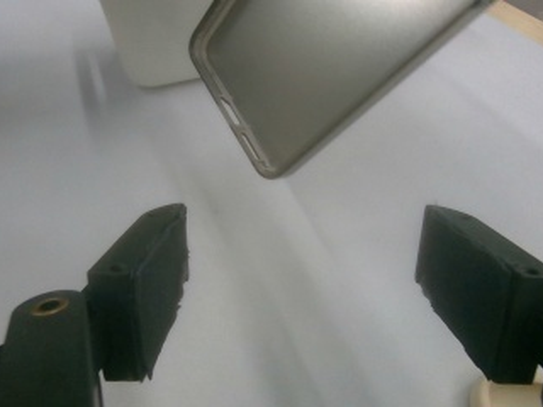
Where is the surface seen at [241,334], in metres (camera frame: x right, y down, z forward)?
(-0.014, 0.061, 0.171)

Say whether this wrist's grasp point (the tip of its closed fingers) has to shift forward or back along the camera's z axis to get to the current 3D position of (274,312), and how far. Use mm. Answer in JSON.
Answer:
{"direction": "forward", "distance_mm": 66}

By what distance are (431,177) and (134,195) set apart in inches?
7.36

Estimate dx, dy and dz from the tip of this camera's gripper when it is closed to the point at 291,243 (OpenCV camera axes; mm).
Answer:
(3, 15, 92)

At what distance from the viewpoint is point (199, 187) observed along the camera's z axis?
0.743ft

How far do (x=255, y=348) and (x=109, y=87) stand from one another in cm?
23.0

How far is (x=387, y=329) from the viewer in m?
0.175

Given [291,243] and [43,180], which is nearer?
[291,243]

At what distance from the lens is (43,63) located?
0.993 ft

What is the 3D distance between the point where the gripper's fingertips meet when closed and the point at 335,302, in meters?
0.085

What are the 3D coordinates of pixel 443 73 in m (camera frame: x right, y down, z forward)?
(0.148, -0.112, 0.316)

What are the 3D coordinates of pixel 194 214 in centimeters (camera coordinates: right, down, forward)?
(-4.5, 0.6, 21.4)

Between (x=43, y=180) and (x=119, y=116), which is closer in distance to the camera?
(x=43, y=180)

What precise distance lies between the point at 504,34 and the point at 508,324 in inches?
15.72

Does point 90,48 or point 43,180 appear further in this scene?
point 90,48

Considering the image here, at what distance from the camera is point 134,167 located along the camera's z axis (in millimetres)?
235

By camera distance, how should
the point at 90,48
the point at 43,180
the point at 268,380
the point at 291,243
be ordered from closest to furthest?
the point at 268,380 → the point at 291,243 → the point at 43,180 → the point at 90,48

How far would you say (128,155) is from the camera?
241 millimetres

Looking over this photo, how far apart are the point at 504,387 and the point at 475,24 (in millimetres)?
362

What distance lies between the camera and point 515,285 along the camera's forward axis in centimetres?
6.9

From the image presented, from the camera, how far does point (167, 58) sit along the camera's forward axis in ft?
0.877

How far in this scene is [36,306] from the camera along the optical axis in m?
0.063

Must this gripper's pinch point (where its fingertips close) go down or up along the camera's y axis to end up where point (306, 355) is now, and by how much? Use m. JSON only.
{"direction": "down", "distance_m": 0.062}

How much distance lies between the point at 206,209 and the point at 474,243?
6.22 inches

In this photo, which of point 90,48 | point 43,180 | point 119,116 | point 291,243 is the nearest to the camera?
point 291,243

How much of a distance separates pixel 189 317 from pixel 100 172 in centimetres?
11.5

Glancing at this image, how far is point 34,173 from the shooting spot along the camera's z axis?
228 mm
